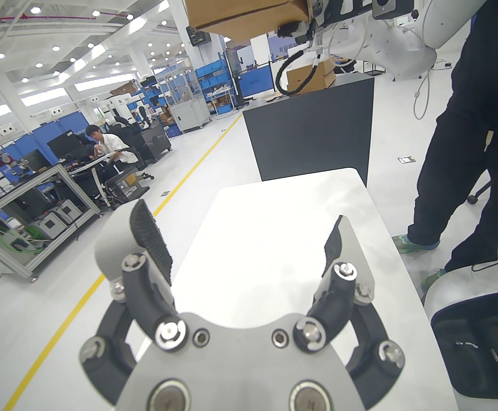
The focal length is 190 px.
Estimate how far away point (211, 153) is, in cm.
356.0
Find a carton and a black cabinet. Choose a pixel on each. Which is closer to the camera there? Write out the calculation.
Carton: at (249, 16), depth ≈ 13.8 cm
Black cabinet: at (311, 128), depth ≈ 112.7 cm
Comparison: 13.8 < 112.7
Closer to the camera: carton
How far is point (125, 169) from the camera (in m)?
2.815
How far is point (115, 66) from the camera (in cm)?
591.6
